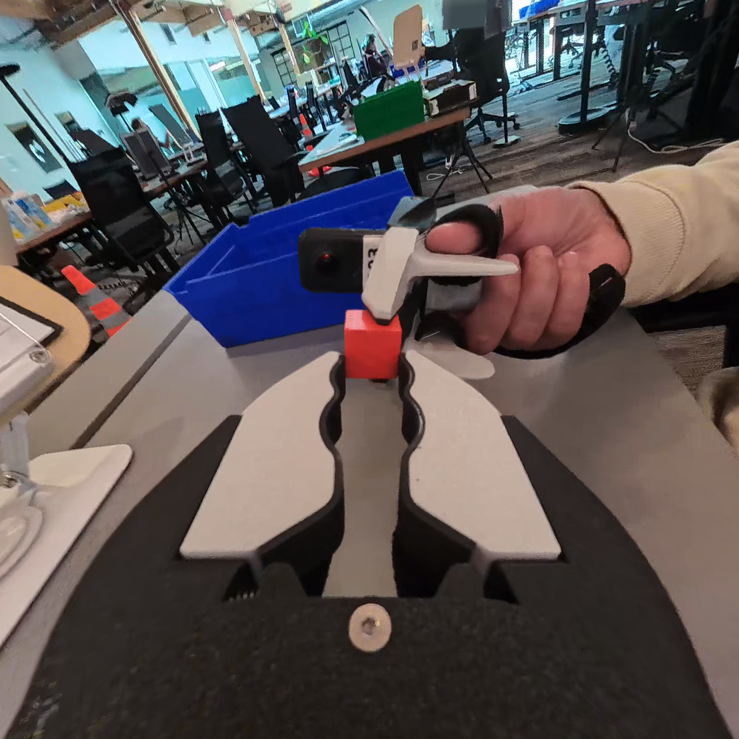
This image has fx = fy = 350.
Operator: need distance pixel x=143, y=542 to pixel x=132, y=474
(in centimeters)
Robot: Around 35.2 centimeters, point to point.
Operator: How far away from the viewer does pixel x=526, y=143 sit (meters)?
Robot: Somewhere near 3.228 meters.
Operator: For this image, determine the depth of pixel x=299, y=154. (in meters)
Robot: Somewhere near 1.959 meters.
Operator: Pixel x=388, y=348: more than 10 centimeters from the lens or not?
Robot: yep
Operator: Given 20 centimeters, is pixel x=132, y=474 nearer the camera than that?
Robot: nope
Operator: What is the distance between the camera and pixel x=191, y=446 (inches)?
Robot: Around 13.9 inches.
